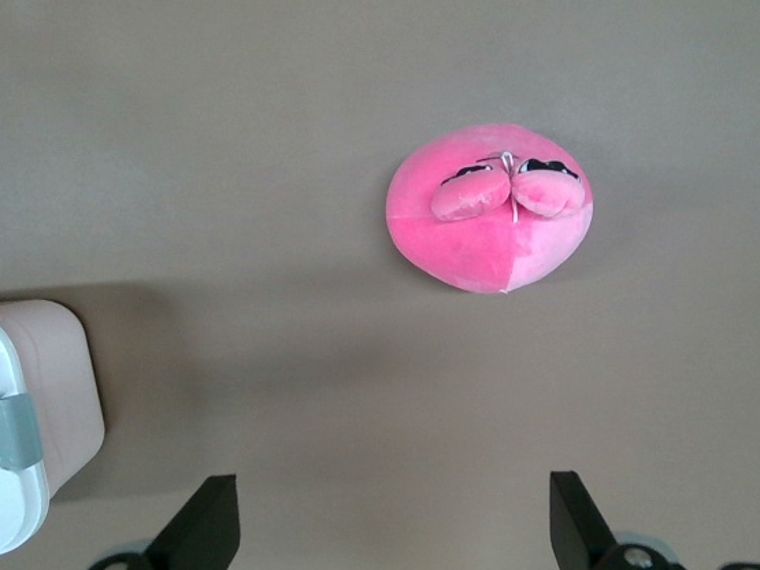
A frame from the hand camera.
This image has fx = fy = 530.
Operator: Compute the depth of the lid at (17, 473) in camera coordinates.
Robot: 46 cm.
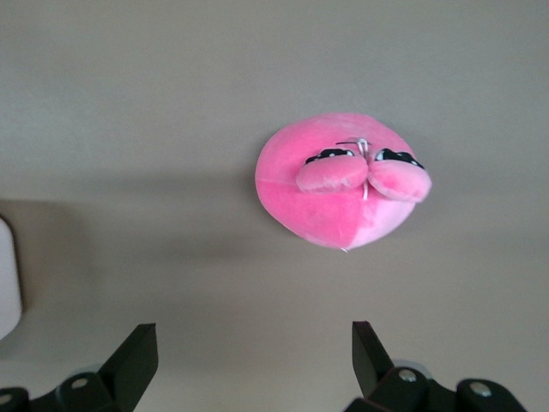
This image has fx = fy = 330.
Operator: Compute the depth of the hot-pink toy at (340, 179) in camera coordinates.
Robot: 26 cm.
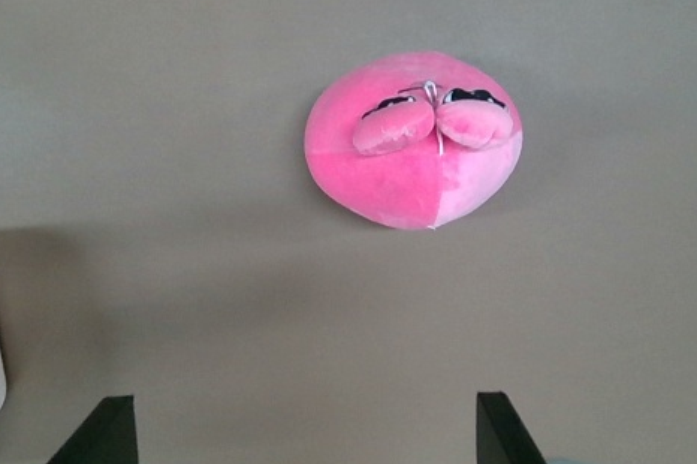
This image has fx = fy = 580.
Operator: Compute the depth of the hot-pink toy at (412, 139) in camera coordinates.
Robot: 41 cm.
